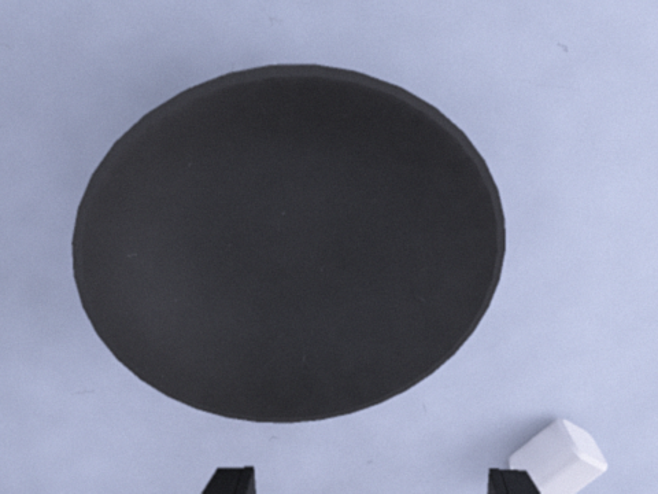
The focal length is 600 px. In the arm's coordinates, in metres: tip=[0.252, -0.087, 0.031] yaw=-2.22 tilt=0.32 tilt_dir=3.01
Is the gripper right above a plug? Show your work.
Plug: at (559, 459)
Where the gripper would land: (320, 215)
Offset right in the picture ≈ 0.115 m
Offset up in the picture ≈ -0.147 m
Picture right, in the arm's axes = (cos(yaw), sin(yaw)) = (cos(-2.22), sin(-2.22)) = (-0.605, -0.797)
Picture up, in the arm's axes = (-sin(yaw), cos(yaw)) = (0.797, -0.605)
Move = offset right × picture right + offset up × picture up = 0.115 × (-0.605, -0.797) + (-0.147) × (0.797, -0.605) = (-0.187, -0.003) m
Target = tip + move = (0.252, -0.087) + (-0.187, -0.003) = (0.065, -0.090) m
Distance to move = √((-0.187)² + (-0.003)²) = 0.187 m
Lined up (within 0.02 m)? 0.187 ≥ 0.02, so no
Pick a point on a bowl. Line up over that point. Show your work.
Bowl: at (288, 243)
Where the gripper would land: (320, 215)
Offset right in the picture ≈ -0.014 m
Offset up in the picture ≈ -0.012 m
Picture right, in the arm's axes = (cos(yaw), sin(yaw)) = (cos(-2.22), sin(-2.22)) = (-0.605, -0.797)
Picture up, in the arm's axes = (-sin(yaw), cos(yaw)) = (0.797, -0.605)
Move = offset right × picture right + offset up × picture up = -0.014 × (-0.605, -0.797) + (-0.012) × (0.797, -0.605) = (-0.001, 0.018) m
Target = tip + move = (0.252, -0.087) + (-0.001, 0.018) = (0.251, -0.069) m
Distance to move = √((-0.001)² + 0.018²) = 0.018 m
Lined up before the move (within 0.02 m)? 0.018 < 0.02, so yes
